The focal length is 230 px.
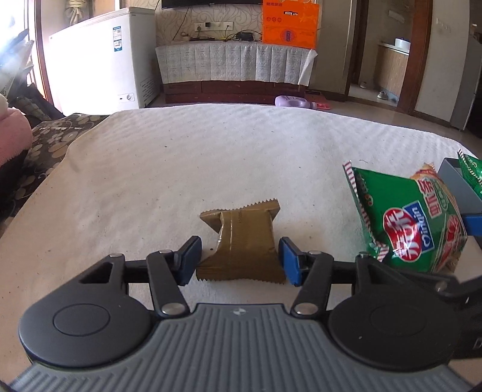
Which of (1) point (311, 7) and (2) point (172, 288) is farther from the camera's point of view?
(1) point (311, 7)

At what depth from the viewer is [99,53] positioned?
1188 millimetres

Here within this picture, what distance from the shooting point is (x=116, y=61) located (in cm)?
125.3

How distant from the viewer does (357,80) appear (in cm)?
280.2

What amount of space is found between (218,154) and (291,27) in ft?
5.136

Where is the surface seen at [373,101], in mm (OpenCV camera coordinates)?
(1534, -1006, 2127)

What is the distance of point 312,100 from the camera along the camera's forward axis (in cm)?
170.8

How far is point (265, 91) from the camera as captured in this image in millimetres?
1643

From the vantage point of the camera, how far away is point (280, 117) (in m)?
0.358

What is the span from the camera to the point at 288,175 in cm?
24.0

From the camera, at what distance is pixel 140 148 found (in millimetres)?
281

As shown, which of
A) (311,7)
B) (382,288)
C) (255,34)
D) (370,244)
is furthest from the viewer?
(255,34)

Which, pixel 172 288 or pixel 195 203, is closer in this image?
pixel 172 288

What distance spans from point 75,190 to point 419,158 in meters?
0.510

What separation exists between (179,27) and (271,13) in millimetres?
889

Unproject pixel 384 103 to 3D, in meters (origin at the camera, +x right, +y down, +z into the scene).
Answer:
(1.755, -1.033, 2.180)

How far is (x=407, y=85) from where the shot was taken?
186.7 centimetres

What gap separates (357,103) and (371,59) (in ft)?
4.689

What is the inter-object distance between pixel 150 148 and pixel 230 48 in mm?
1494

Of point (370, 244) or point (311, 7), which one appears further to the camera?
point (311, 7)

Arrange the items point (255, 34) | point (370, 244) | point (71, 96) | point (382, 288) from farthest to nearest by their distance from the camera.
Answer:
point (255, 34) > point (71, 96) > point (370, 244) > point (382, 288)

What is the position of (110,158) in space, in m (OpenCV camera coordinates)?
(-0.173, -0.041, 0.263)

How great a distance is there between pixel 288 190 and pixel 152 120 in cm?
26.5
